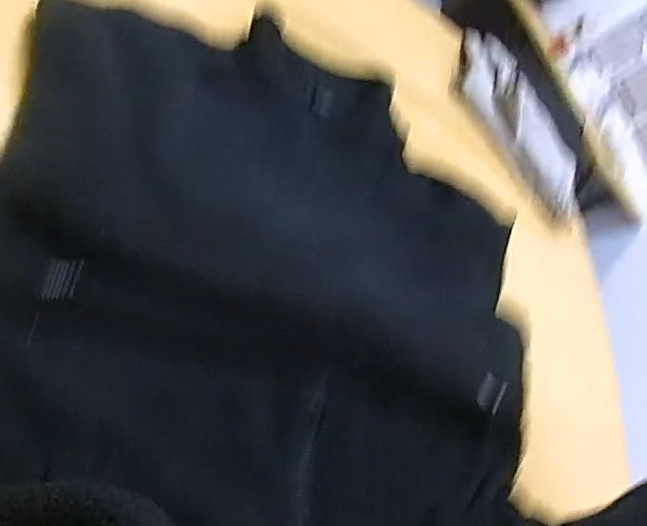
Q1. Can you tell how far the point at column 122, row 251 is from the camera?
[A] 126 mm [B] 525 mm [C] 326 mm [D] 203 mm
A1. [C]

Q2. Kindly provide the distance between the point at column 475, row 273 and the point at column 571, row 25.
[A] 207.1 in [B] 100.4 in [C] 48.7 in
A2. [B]

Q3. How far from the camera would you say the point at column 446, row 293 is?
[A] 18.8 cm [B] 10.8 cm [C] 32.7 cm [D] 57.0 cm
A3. [D]

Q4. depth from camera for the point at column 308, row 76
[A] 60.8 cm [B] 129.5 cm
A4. [A]

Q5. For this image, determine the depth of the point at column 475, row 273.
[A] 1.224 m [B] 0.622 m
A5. [B]

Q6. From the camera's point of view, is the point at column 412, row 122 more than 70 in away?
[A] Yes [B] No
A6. [B]

